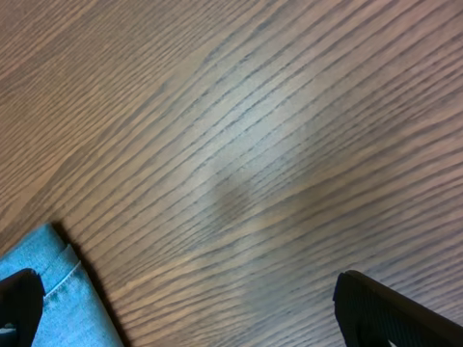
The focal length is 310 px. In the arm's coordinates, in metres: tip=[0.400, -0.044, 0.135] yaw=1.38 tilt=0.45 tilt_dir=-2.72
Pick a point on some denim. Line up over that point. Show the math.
Denim: at (76, 324)
Spot straight below the gripper: (240, 206)
Offset right in the image ≈ -0.138 m
Offset up in the image ≈ -0.109 m
Image right, in the arm's axes = (cos(yaw), sin(yaw)) = (cos(1.38), sin(1.38)) = (0.190, 0.982)
Image up, in the arm's axes = (-sin(yaw), cos(yaw)) = (-0.982, 0.190)
Move = offset right · image right + offset up · image up = -0.138 · (0.190, 0.982) + (-0.109) · (-0.982, 0.190) = (0.081, -0.156) m
New position = tip + move = (0.400, -0.044) + (0.081, -0.156) = (0.481, -0.200) m
Length of the move = √(0.081² + (-0.156)²) = 0.176 m
Already lined up (within 0.02 m)? 0.176 ≥ 0.02, so no
